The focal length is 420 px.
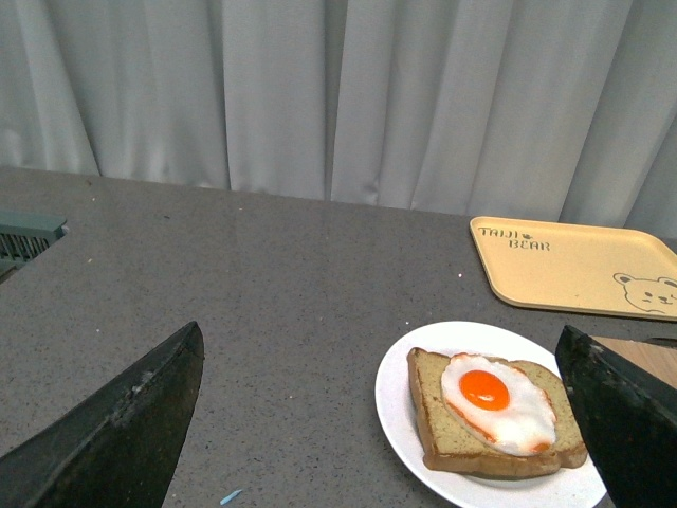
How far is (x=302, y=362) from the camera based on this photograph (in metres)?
0.431

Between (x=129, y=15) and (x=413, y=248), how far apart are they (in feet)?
1.824

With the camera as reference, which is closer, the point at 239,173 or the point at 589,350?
the point at 589,350

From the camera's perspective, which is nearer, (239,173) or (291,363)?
(291,363)

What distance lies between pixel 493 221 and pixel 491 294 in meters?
0.200

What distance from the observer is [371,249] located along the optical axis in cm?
62.7

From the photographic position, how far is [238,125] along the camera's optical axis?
0.699 m

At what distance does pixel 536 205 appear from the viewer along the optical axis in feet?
2.309

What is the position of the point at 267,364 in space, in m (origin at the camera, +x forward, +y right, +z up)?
(0.425, -0.071, -0.105)

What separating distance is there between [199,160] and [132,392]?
739 mm

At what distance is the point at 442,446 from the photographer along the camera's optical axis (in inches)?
12.51

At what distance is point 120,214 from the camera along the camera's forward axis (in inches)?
26.44

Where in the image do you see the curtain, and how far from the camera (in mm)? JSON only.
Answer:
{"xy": [317, 95], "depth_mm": 650}

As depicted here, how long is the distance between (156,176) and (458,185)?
21.50 inches

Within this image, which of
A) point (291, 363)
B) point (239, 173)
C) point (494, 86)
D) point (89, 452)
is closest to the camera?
point (89, 452)

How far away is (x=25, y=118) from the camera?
748 millimetres

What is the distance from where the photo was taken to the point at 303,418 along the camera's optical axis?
0.374 meters

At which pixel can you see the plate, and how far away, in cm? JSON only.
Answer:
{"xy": [398, 407], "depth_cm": 36.9}

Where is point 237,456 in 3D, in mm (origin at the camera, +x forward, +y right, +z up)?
(340, -81, -159)
